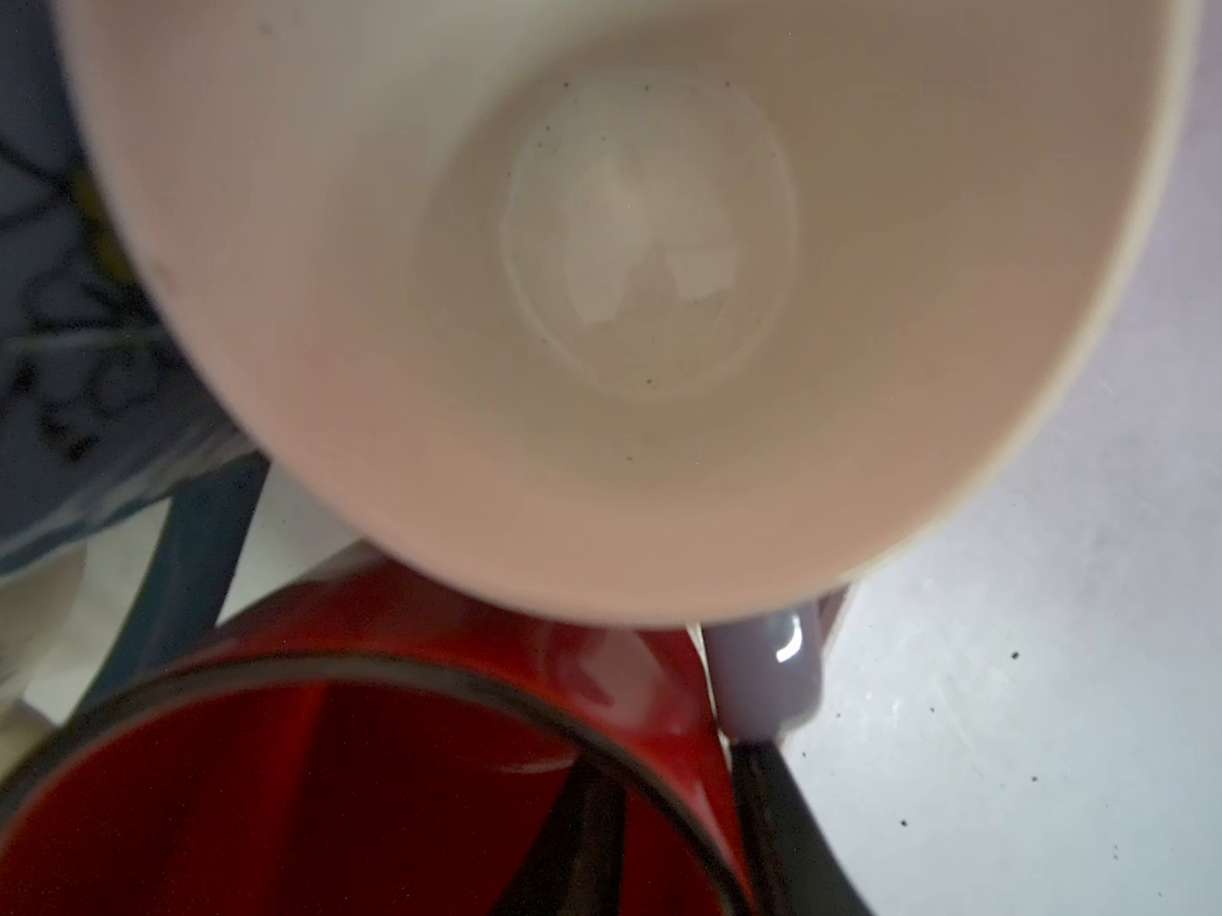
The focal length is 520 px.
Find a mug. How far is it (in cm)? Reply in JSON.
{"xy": [639, 281], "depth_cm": 12.3}
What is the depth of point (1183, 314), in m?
0.132
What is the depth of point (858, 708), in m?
0.148
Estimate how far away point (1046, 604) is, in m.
0.145
